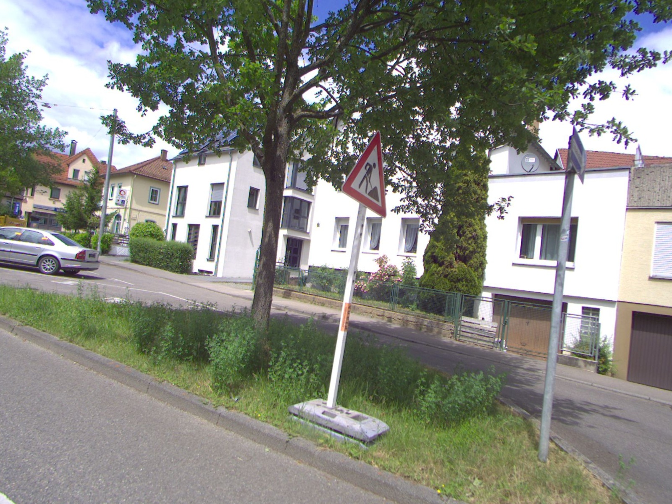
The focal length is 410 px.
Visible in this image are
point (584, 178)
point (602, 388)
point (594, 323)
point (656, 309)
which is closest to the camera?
point (584, 178)

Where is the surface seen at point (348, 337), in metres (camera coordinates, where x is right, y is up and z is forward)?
(0.32, -2.09, 10.49)

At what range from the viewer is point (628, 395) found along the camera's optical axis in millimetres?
8292

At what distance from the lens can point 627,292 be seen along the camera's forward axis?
12173 millimetres

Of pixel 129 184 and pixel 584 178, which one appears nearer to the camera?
pixel 584 178

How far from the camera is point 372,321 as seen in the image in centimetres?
1412

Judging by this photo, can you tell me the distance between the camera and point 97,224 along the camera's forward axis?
3677 cm

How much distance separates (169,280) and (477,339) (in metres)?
15.5

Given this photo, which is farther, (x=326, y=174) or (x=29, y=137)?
(x=29, y=137)

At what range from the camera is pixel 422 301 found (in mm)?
14810

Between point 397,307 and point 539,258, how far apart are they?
5.18 m

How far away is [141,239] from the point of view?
2847cm

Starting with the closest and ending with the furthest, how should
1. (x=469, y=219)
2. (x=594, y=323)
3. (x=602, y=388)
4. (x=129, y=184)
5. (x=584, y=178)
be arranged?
(x=584, y=178) < (x=469, y=219) < (x=602, y=388) < (x=594, y=323) < (x=129, y=184)

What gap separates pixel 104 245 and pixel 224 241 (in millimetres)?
12011

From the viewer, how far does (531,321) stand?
14073 millimetres

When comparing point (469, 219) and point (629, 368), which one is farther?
point (629, 368)

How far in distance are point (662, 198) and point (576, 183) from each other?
11.1m

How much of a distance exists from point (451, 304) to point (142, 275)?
644 inches

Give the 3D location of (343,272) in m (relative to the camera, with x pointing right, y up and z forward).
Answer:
(0.33, -0.89, 18.37)

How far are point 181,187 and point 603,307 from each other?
28724 mm

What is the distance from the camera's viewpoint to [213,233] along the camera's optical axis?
28532 mm

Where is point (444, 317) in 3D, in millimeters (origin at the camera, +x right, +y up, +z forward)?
(3773, -2184, 14262)

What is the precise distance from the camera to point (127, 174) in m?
38.8
